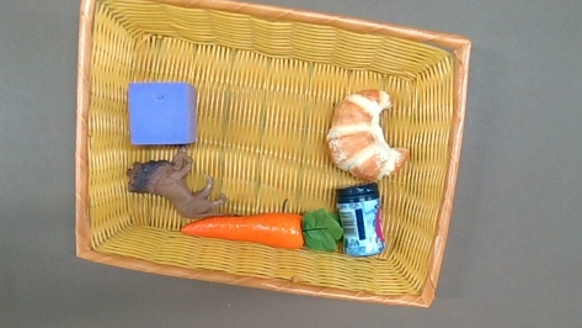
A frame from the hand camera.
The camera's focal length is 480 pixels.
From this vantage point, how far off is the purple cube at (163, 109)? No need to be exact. 19 inches
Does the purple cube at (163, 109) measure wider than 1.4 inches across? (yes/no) yes
